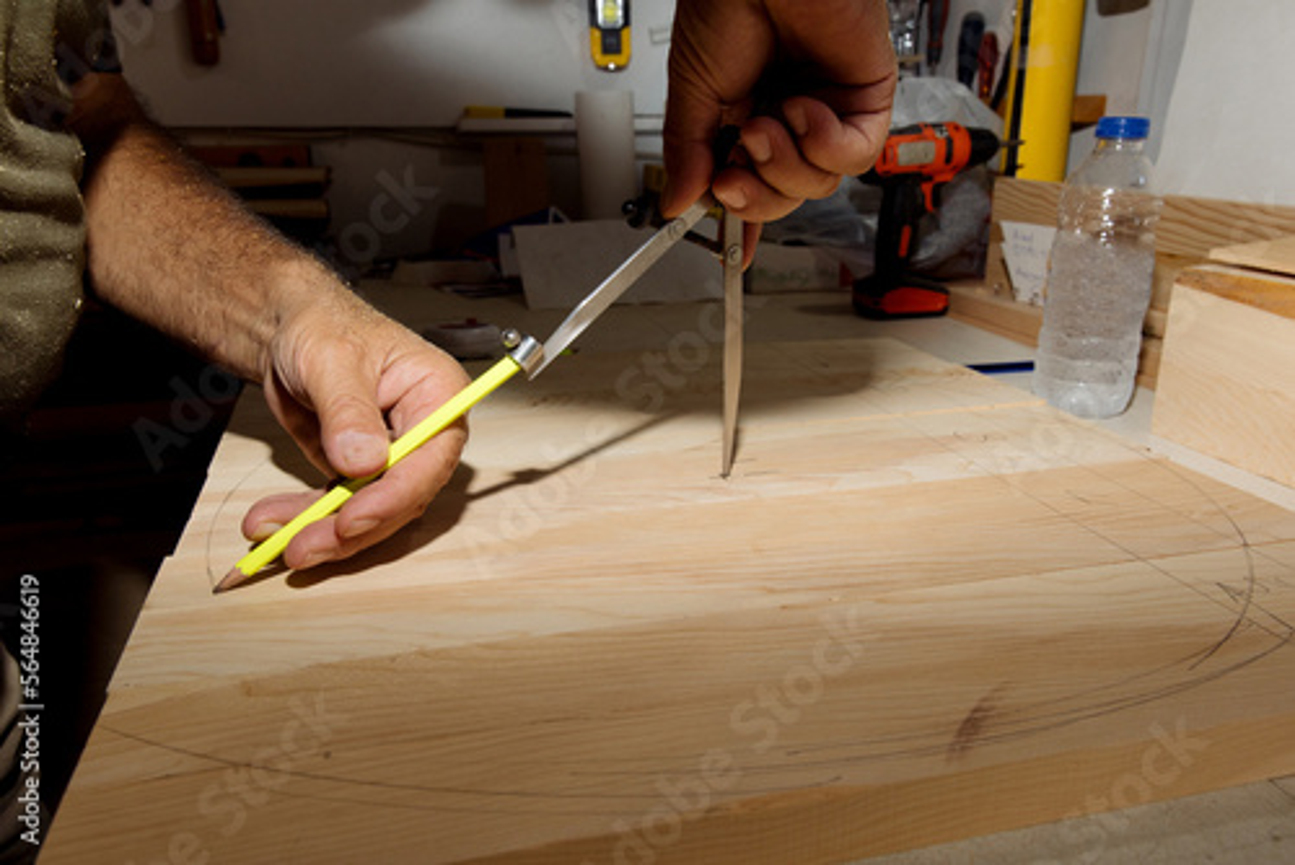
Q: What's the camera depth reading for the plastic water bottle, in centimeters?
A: 73.6 cm.
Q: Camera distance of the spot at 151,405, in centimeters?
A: 84.7 cm.
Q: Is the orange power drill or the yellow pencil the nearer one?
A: The yellow pencil.
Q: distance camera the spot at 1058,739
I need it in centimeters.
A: 39.0 cm.
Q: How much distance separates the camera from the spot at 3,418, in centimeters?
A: 56.6 cm.
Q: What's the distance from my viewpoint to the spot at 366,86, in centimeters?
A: 128.2 cm.
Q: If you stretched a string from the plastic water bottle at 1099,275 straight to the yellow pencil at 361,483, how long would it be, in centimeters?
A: 50.0 cm.
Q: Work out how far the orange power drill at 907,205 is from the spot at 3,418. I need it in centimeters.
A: 68.7 cm.
